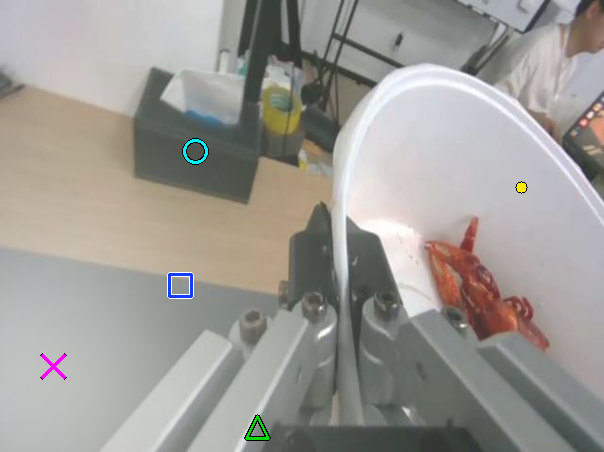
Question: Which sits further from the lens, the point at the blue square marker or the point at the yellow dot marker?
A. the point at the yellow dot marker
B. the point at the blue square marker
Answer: B

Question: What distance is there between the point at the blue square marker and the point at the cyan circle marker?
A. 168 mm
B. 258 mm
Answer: A

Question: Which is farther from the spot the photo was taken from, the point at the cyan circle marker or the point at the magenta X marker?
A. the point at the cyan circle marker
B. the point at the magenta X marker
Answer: A

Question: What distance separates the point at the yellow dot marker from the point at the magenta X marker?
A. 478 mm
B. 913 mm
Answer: A

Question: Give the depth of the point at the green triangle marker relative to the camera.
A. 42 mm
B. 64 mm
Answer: B

